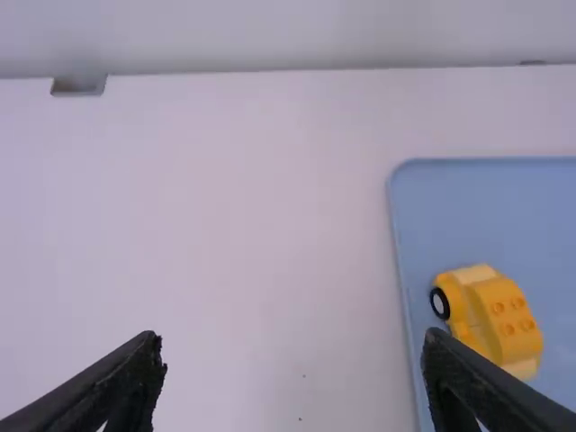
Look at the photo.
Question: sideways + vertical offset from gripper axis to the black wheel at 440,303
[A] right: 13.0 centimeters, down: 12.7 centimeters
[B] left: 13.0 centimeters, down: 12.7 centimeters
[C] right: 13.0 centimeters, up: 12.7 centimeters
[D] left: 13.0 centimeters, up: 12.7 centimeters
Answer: [A] right: 13.0 centimeters, down: 12.7 centimeters

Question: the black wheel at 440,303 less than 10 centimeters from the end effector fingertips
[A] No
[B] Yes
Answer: [A] No

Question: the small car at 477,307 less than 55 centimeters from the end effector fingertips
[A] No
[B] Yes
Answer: [B] Yes

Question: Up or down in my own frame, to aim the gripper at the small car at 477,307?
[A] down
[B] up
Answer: [A] down

